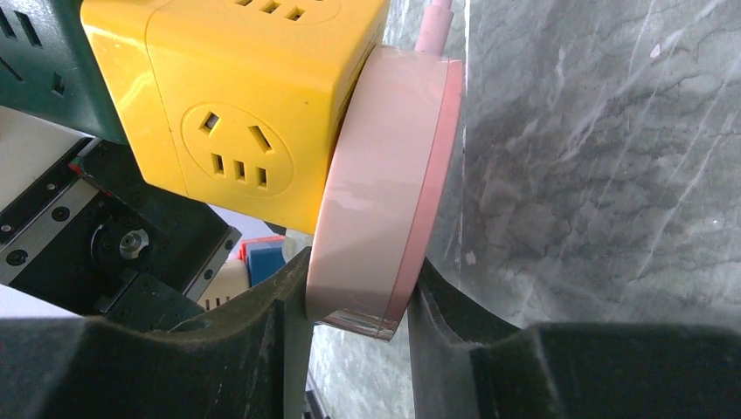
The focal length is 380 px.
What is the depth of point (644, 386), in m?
0.030
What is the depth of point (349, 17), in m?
0.094
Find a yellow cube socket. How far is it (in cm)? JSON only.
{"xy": [232, 72], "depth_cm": 8.5}
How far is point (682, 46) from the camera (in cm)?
9.2
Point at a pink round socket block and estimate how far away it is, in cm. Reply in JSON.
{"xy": [397, 134], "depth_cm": 9.6}
